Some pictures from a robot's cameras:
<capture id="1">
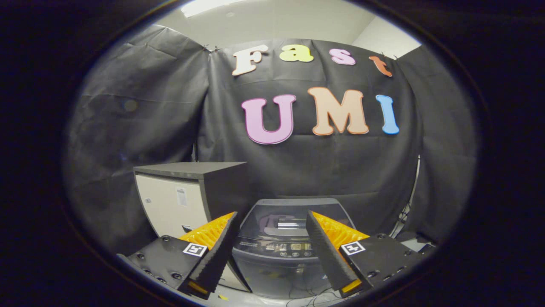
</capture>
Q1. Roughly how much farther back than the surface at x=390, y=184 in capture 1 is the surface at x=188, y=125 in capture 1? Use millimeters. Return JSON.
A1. {"answer_mm": 141}

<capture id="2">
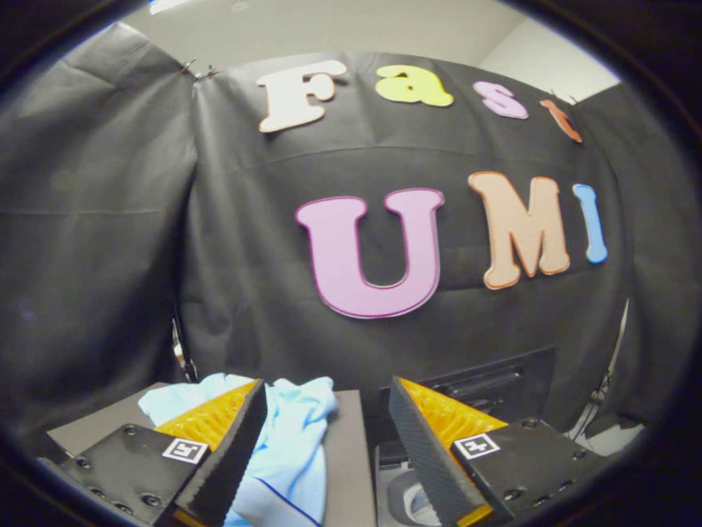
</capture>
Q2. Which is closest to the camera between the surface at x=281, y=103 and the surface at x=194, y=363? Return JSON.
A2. {"answer": "surface at x=194, y=363"}

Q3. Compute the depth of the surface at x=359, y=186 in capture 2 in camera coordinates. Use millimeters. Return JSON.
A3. {"answer_mm": 568}

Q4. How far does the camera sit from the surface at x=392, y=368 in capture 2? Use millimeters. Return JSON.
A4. {"answer_mm": 553}

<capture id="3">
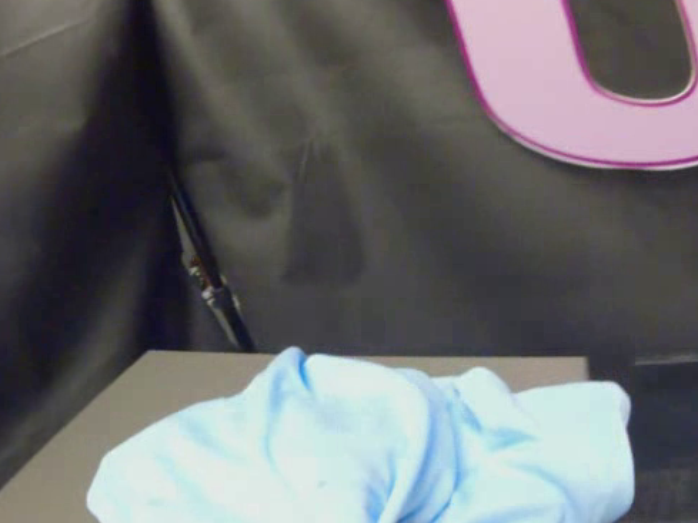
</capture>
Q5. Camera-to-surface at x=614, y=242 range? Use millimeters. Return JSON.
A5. {"answer_mm": 415}

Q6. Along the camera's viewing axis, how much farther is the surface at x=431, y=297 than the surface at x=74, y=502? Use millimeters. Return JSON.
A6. {"answer_mm": 304}

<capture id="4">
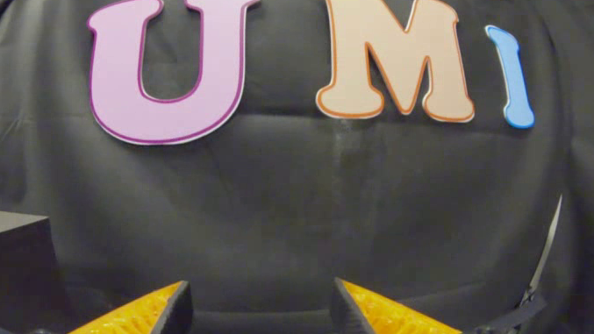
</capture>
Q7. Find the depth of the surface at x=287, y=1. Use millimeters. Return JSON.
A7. {"answer_mm": 340}

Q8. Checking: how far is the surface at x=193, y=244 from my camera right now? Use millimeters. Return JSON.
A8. {"answer_mm": 338}

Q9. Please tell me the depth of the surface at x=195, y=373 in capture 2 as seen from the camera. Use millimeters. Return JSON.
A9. {"answer_mm": 491}

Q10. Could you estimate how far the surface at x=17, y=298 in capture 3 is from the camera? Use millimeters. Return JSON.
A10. {"answer_mm": 345}

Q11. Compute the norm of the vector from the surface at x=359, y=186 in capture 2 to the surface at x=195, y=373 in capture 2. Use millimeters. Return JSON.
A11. {"answer_mm": 642}

